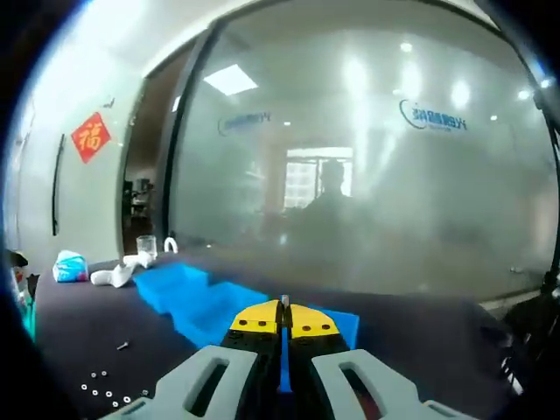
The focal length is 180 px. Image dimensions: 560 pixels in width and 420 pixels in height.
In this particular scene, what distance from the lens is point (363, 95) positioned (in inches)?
17.12

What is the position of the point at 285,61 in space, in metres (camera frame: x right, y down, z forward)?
(-0.014, -0.578, 0.518)

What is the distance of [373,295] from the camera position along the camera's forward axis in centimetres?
43.2

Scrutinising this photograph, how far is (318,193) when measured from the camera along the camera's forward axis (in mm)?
509

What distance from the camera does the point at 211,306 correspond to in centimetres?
32.3

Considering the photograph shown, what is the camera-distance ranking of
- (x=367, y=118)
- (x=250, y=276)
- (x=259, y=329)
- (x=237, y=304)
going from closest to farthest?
(x=259, y=329) < (x=237, y=304) < (x=367, y=118) < (x=250, y=276)

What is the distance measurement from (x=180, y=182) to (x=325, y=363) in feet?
2.905

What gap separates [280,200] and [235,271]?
276mm

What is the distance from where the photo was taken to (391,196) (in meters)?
0.433

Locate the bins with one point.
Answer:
[188, 293]

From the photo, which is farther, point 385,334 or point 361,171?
point 361,171

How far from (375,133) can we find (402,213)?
0.228m

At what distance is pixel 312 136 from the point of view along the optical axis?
1.652ft

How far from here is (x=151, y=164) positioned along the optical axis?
4.499 feet

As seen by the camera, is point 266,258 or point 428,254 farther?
point 266,258

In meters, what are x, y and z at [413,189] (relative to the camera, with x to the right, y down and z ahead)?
(0.327, -0.070, 0.408)

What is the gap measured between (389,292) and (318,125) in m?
0.526

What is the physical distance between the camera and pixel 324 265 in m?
0.511
